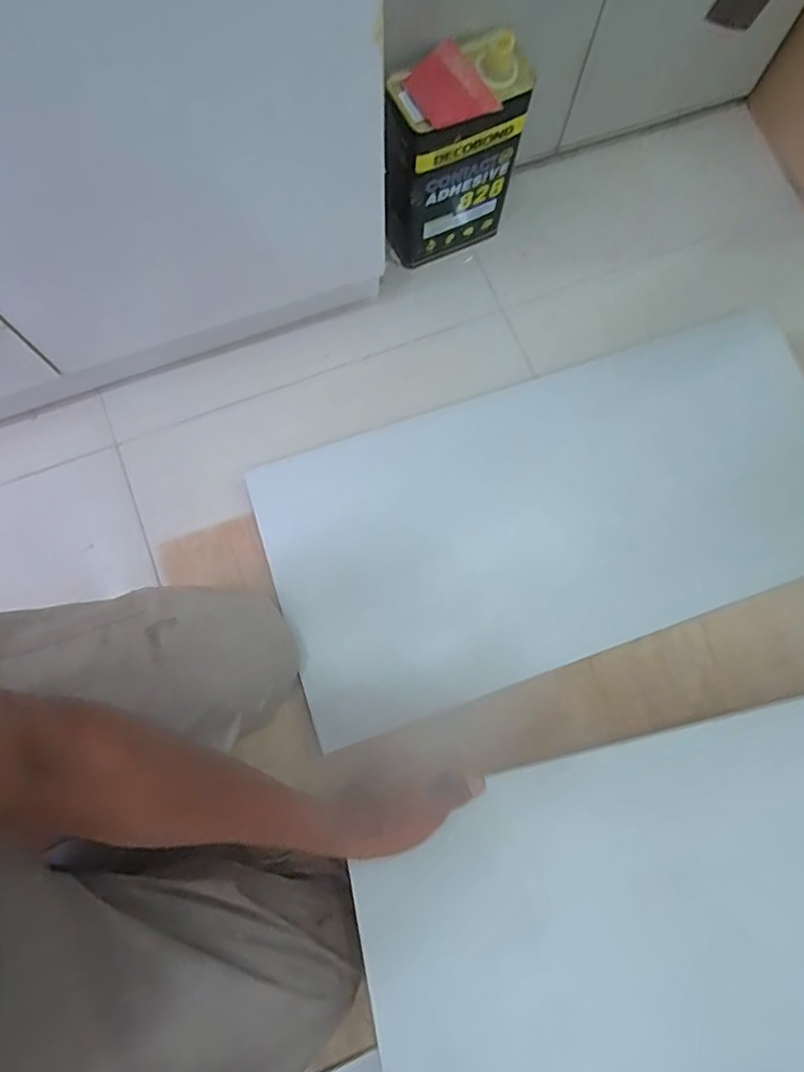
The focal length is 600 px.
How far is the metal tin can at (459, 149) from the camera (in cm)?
80.6
